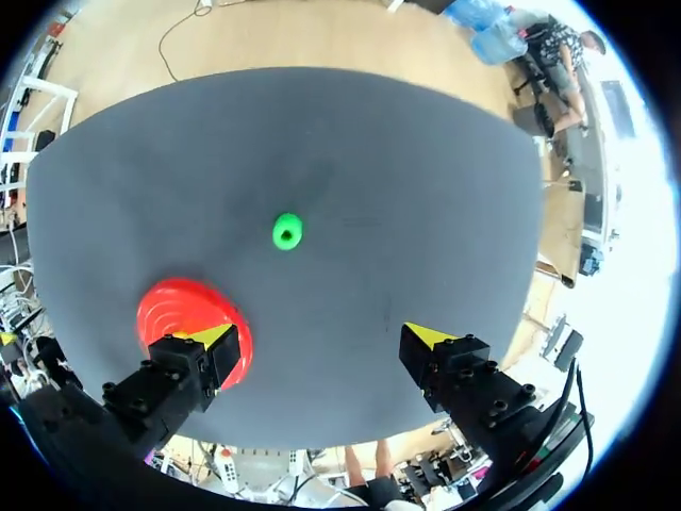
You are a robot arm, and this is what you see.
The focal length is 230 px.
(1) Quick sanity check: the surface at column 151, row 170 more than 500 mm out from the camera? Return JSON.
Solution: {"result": false}
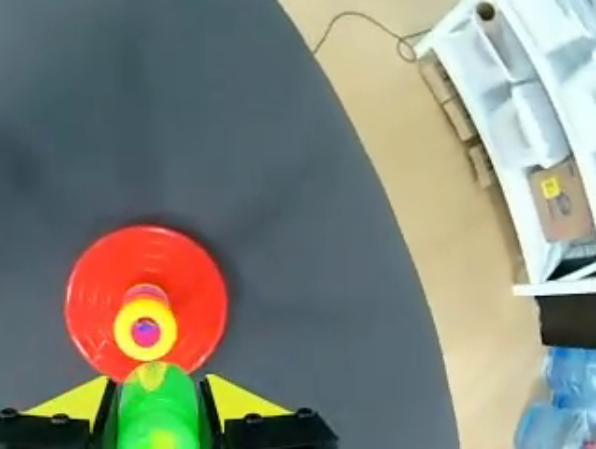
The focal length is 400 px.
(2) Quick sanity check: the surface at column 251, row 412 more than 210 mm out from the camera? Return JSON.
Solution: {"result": false}
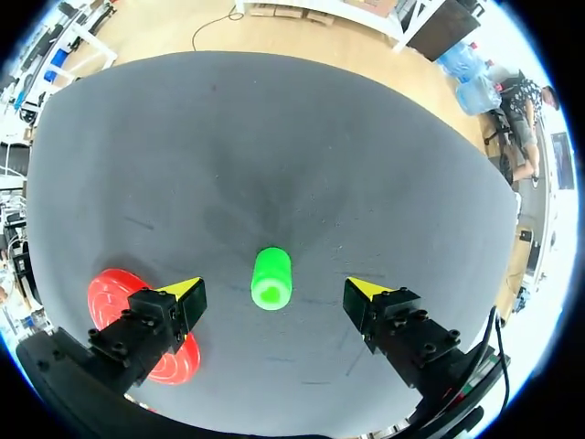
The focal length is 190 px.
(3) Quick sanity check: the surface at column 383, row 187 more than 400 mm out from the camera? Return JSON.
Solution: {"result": false}
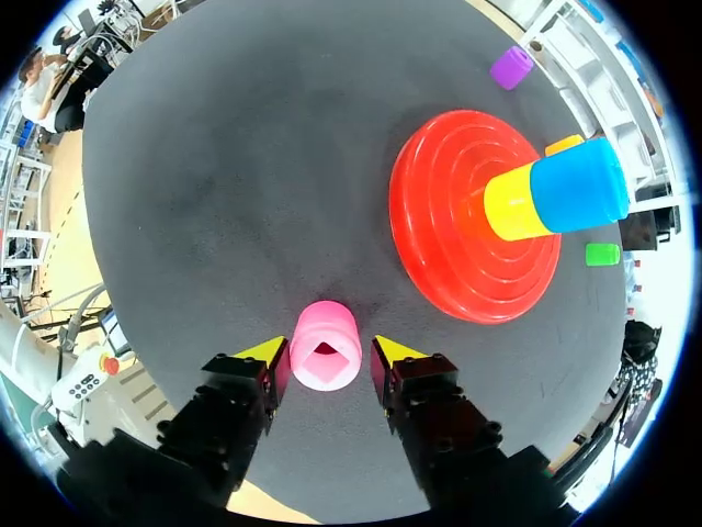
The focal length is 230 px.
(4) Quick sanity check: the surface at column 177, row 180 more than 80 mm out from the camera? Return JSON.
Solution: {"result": true}
